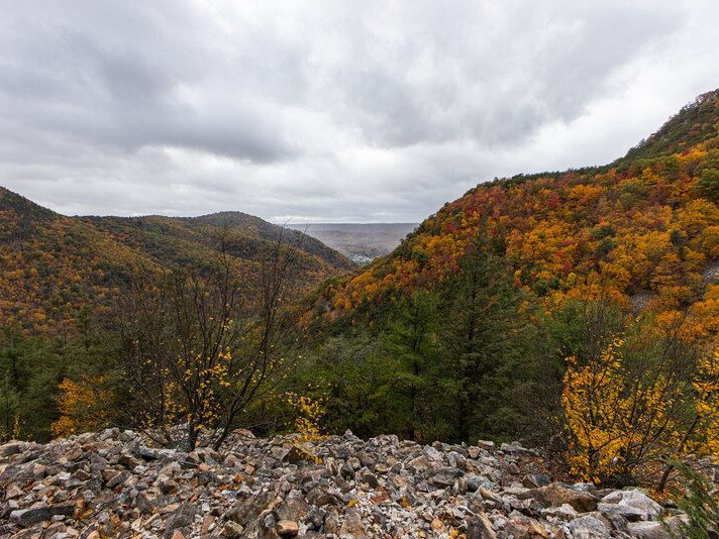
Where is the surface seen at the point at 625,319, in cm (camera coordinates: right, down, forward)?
(1172, 224, 1378)

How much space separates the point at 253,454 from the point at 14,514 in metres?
4.72

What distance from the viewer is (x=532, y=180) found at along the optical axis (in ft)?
240

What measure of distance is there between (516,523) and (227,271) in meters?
7.69

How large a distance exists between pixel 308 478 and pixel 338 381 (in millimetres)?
7641

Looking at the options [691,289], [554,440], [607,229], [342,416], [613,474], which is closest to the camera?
[613,474]

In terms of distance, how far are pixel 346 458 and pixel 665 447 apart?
27.6 ft

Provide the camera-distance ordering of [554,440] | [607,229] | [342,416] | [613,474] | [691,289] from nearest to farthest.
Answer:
[613,474], [554,440], [342,416], [691,289], [607,229]

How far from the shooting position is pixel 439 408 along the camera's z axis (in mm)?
14195

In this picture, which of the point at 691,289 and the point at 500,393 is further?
the point at 691,289

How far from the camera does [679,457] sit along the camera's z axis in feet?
25.5

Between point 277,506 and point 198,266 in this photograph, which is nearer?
point 277,506

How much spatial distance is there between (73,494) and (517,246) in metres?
54.6

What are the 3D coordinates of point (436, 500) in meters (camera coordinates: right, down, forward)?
(1.37, 4.18, 5.44)

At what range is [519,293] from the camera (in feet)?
56.0

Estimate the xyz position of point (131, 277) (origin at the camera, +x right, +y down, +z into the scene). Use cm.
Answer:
(-695, 24, 867)

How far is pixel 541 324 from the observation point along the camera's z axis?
51.2ft

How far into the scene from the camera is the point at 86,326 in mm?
25655

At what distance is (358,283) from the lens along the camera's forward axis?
62373 millimetres

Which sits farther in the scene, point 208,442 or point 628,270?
point 628,270

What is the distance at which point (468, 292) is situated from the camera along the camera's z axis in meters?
15.1

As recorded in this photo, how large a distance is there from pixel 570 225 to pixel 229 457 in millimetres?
57985

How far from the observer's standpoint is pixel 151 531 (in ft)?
13.6
